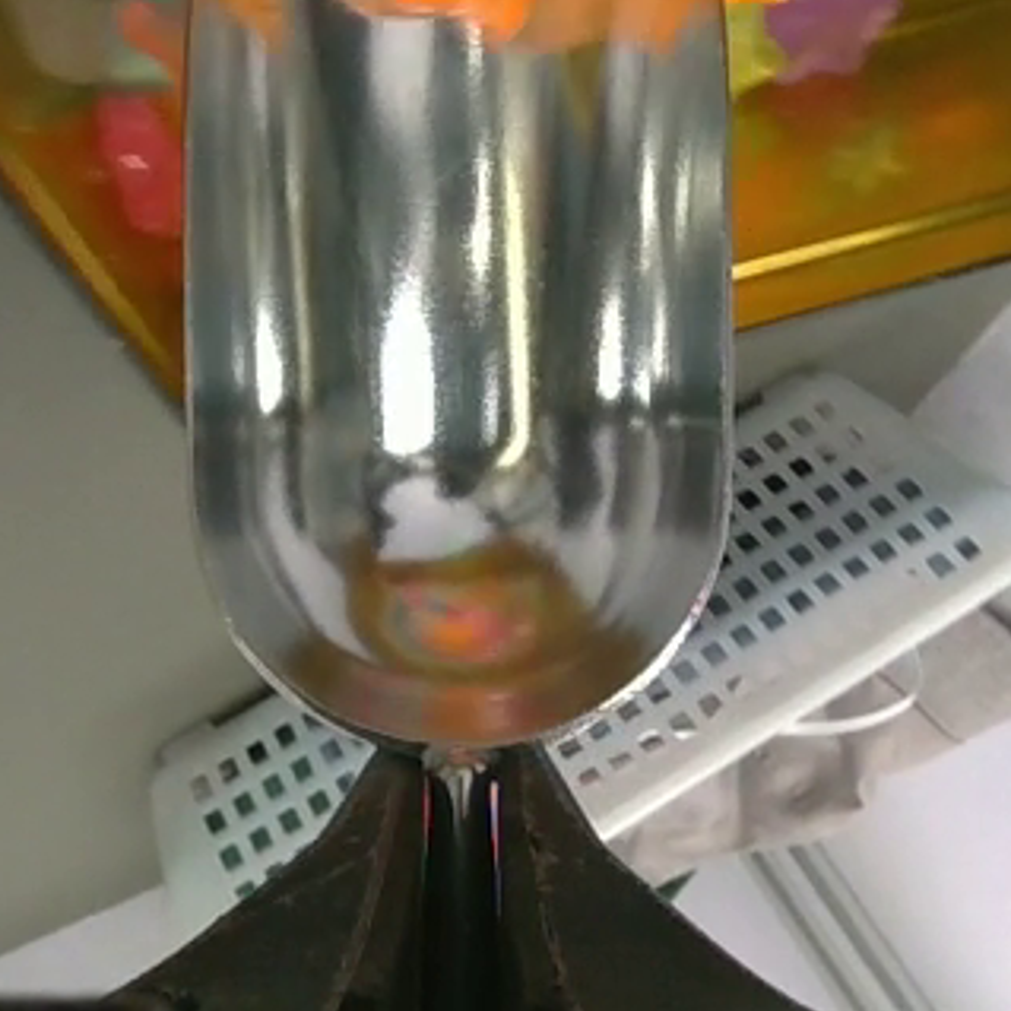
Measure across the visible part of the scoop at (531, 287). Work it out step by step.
Physical span ≈ 4.7 cm
Endpoints: (189, 294), (728, 284)
Span in pixels = √((728 − 189)² + (294 − 284)²) = 539 px
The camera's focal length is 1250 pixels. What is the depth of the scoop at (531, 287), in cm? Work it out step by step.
Distance from the camera = focal length × physical span ÷ span in pixels = 1250 × 4.7 ÷ 539 = 10.9 cm
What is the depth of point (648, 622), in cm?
11.6
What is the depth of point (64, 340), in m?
0.224
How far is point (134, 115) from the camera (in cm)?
15.9
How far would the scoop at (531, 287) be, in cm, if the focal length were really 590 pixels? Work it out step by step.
Distance from the camera = focal length × physical span ÷ span in pixels = 590 × 4.7 ÷ 539 = 5.1 cm
